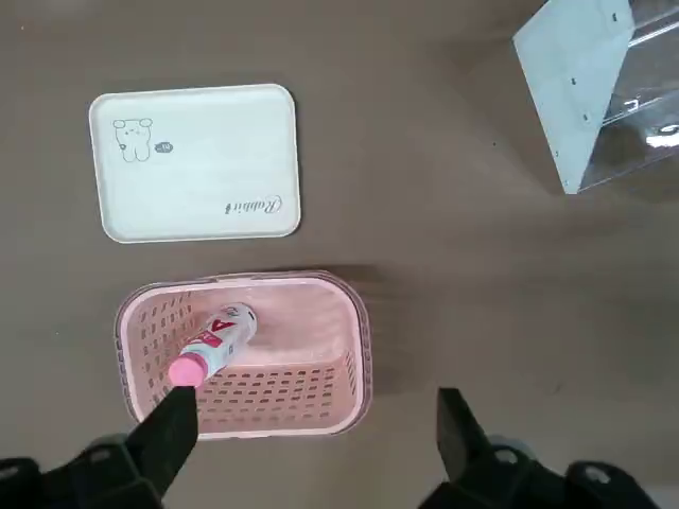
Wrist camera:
[request] Left or right of the claw is the bottle? Answer in a sentence.
[reply] To line up with the bottle, the gripper must shift left.
[request] Is the bottle beyond where the jaws end up after a 200 millimetres advance along their pointing direction?
[reply] yep
